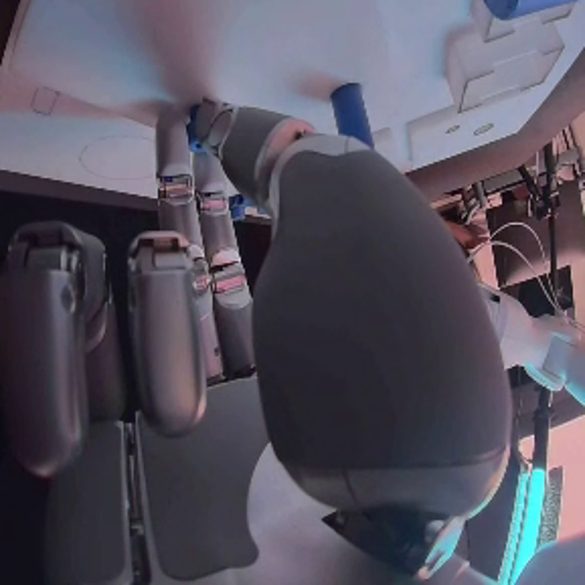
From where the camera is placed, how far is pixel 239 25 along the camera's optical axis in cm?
7.3

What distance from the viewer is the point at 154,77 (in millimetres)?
82

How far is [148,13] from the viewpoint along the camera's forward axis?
0.056 metres

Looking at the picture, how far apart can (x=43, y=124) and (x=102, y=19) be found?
8.4 centimetres

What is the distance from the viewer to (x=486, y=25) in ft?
0.256

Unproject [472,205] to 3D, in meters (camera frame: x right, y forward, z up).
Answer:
(0.952, 1.226, 0.317)

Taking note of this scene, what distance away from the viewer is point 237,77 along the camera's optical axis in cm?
9.7

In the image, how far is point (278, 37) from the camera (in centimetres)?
8.3

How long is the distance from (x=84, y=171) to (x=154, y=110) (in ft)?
0.336

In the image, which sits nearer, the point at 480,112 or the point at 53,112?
the point at 53,112

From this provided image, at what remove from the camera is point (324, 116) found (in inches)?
5.81

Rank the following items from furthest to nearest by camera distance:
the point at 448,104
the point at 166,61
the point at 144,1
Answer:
the point at 448,104 > the point at 166,61 > the point at 144,1

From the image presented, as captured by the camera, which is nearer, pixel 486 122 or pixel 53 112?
pixel 53 112

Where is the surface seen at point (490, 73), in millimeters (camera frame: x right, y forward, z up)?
(109, 102, 85)

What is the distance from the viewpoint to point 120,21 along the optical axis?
5.4 cm

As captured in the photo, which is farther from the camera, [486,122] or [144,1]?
[486,122]

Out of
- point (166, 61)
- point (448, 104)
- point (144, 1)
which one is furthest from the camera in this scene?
point (448, 104)

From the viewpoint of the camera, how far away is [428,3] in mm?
79

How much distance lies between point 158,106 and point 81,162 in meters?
0.094

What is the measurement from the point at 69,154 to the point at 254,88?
0.126m

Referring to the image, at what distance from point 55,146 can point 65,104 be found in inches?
1.67

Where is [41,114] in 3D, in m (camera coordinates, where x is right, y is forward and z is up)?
(-0.126, 0.086, 0.063)
